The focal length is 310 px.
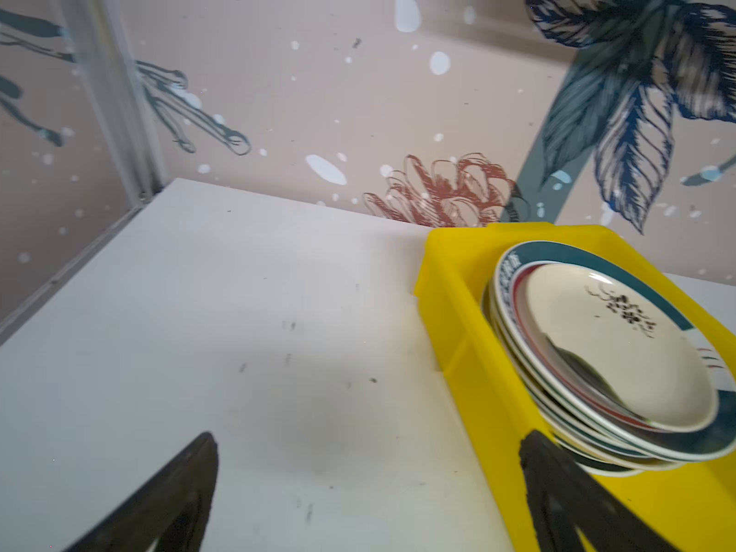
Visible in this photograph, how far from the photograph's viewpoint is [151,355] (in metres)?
0.281

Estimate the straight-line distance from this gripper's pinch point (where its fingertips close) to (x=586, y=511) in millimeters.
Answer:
55

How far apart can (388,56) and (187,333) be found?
36.5 cm

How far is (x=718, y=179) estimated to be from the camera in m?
0.430

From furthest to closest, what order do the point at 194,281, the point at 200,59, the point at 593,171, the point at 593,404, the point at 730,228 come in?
the point at 730,228, the point at 593,171, the point at 200,59, the point at 194,281, the point at 593,404

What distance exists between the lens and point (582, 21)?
1.101 feet

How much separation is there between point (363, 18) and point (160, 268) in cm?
35.1

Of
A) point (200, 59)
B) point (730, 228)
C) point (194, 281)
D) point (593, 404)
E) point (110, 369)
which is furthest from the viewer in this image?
point (730, 228)

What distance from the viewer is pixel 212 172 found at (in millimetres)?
476

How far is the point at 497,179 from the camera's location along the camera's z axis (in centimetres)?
45.5

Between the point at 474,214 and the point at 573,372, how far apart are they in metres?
0.309

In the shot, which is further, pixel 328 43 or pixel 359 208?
pixel 359 208

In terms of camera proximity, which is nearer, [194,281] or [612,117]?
[194,281]

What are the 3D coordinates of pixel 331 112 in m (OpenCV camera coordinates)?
(-0.049, -0.205, 0.413)

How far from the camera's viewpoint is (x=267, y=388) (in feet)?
0.913

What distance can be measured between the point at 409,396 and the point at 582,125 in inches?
15.48

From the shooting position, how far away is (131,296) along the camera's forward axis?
1.045 feet

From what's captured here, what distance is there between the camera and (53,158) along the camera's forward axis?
13.74 inches

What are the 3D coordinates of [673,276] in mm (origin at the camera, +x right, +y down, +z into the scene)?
(499, 0, 505)

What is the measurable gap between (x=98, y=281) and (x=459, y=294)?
1.195 ft

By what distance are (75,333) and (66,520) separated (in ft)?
0.484

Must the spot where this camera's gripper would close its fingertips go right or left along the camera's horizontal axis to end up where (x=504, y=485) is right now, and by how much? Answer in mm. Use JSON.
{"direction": "right", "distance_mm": 100}

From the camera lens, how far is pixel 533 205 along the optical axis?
475 mm

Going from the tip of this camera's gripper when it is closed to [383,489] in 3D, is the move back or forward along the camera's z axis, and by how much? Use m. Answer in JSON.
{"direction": "forward", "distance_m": 0.144}

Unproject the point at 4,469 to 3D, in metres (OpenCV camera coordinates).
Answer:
(-0.247, 0.123, 0.213)

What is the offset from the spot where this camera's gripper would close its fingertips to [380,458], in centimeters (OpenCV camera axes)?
(1.1, 8.9, 15.9)

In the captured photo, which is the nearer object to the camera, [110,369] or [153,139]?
[110,369]
